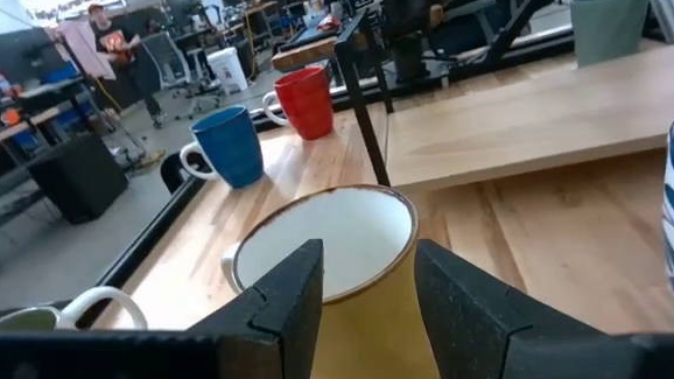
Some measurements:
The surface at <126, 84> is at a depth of 186.1 inches.
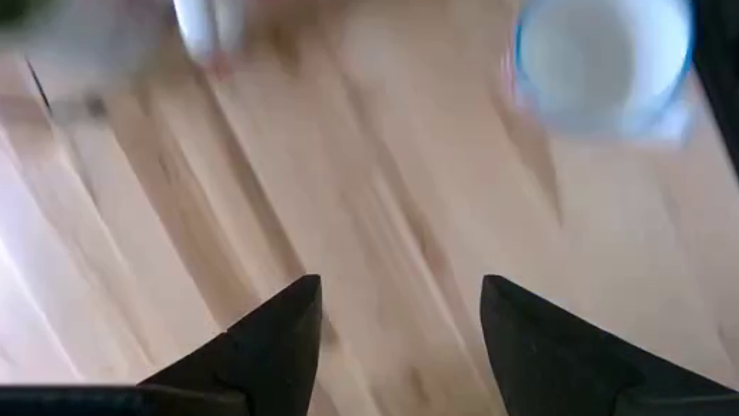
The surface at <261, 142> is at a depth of 13.8 inches.
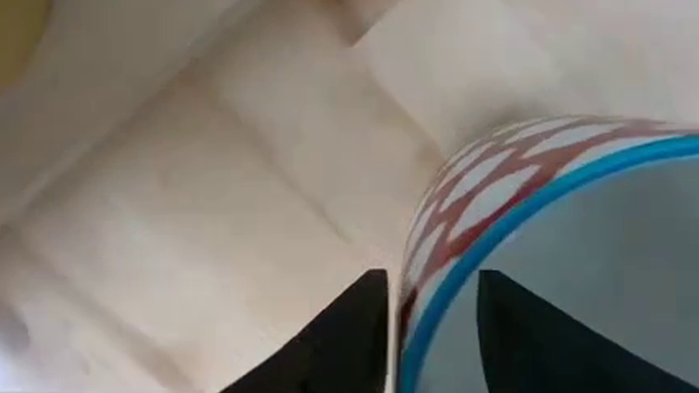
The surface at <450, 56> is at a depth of 6.4 inches.
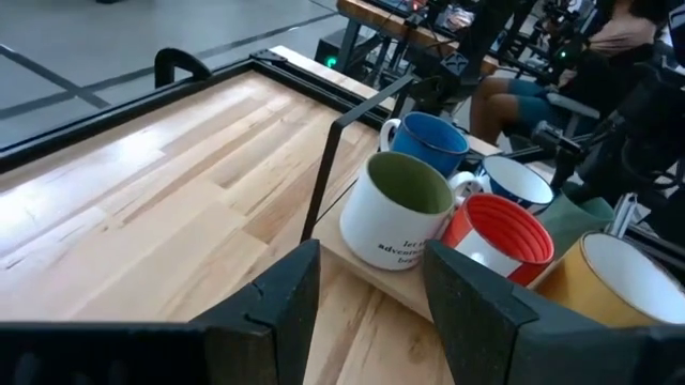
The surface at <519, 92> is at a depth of 80.0 inches.
